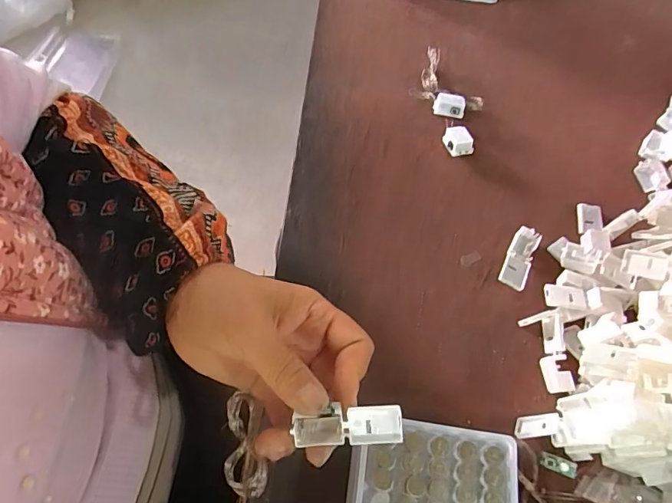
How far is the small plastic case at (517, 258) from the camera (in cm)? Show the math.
Edge pixels: (531, 228), (510, 287)
Actual span ≈ 5.1 cm
Span in the image = √((531 − 510)² + (287 − 228)²) = 63 px
Focal length ≈ 440 px
Depth = focal length × actual span / span in the image = 440 × 5.1 / 63 = 35.6 cm
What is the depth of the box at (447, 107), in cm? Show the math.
Edge pixels: (433, 101), (465, 108)
Actual span ≈ 3.1 cm
Span in the image = √((465 − 433)² + (108 − 101)²) = 33 px
Depth = focal length × actual span / span in the image = 440 × 3.1 / 33 = 41.3 cm
